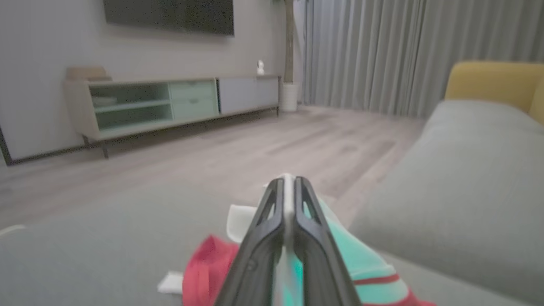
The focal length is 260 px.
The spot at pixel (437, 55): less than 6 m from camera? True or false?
true

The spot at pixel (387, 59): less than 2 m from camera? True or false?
false

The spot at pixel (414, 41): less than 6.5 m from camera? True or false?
true

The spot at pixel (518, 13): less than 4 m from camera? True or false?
true

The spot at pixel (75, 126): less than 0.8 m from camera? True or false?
false

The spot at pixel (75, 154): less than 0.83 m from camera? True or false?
false

